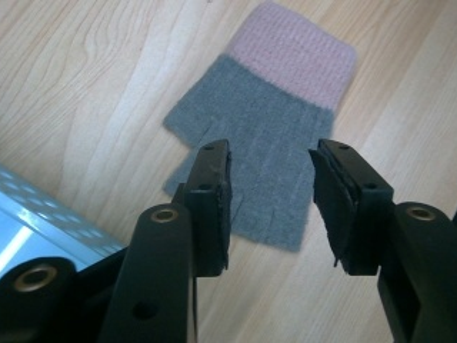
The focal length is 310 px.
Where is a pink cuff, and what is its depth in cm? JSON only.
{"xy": [300, 59], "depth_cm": 22.0}
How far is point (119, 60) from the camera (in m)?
0.210
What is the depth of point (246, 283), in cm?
19.7
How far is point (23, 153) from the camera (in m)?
0.194
